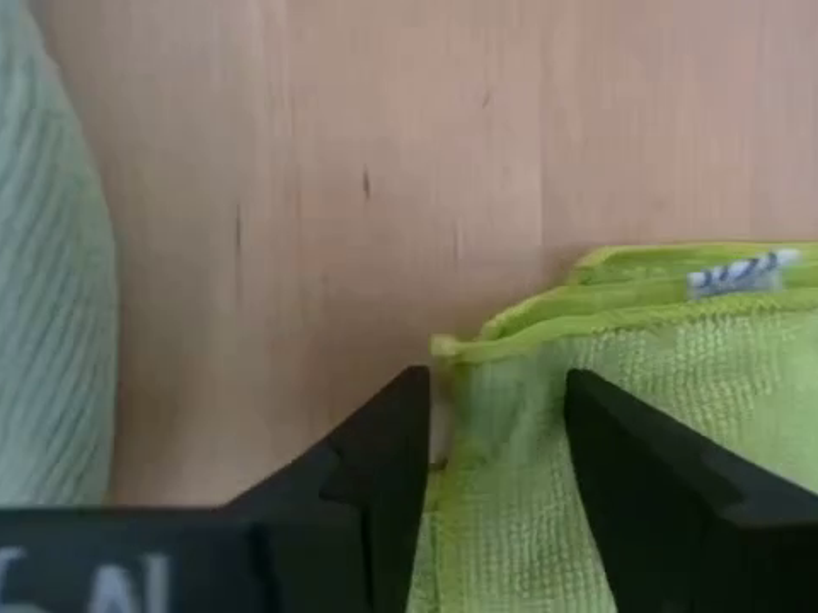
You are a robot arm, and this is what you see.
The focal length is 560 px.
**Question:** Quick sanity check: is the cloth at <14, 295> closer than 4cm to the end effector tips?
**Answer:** Nope.

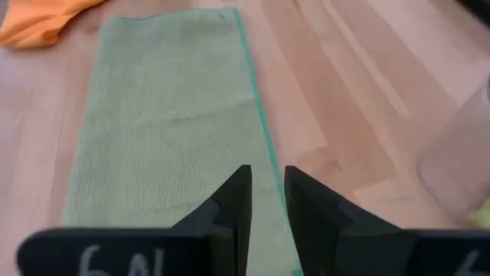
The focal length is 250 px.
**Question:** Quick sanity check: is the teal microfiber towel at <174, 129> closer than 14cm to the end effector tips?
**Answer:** Nope.

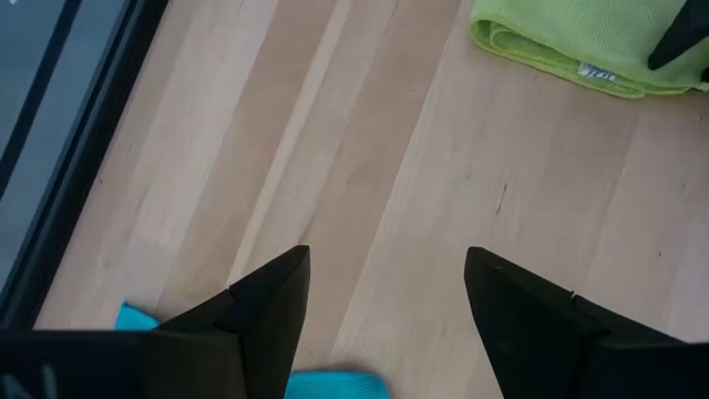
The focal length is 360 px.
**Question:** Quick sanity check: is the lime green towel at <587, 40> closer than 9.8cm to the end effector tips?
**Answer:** Nope.

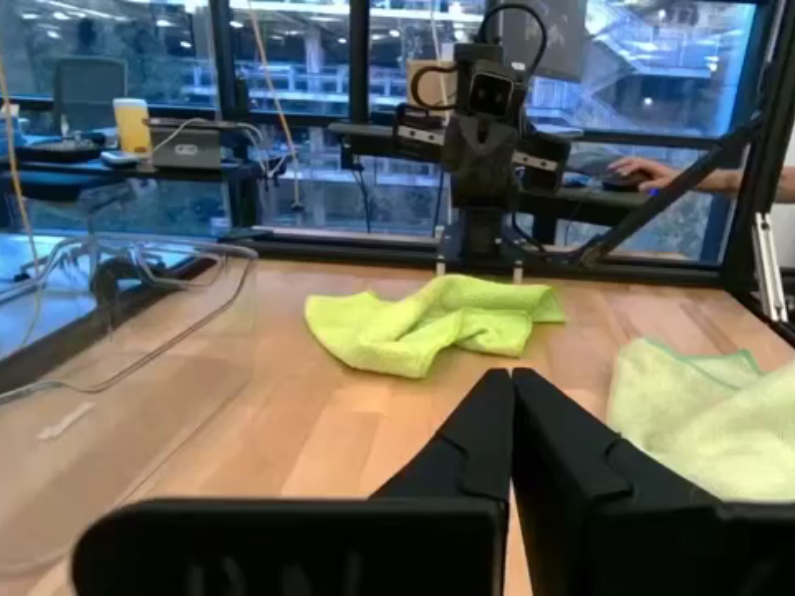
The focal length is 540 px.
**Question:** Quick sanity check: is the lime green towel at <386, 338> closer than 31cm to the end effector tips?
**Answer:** Nope.

